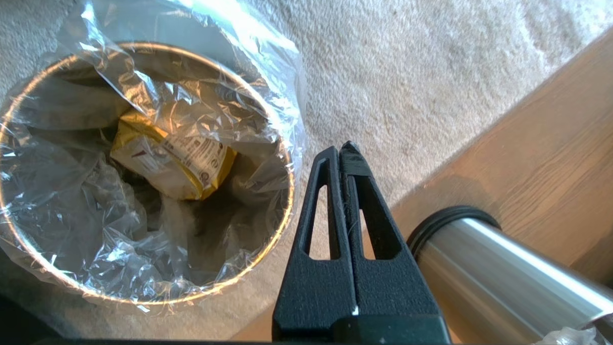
How far does the gold wrapper lie from the point of view of this shot? Don't guess: give 'unknown' if it isn't shown.
=> Roughly 0.358 metres.
the spot at (61, 235) vs the spot at (236, 187), which is further away
=> The spot at (236, 187) is the more distant one.
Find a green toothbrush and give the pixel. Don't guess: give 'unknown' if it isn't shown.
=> unknown
How far is the spot at (19, 203) from where the picture was taken?
=> Looks like 0.231 metres.
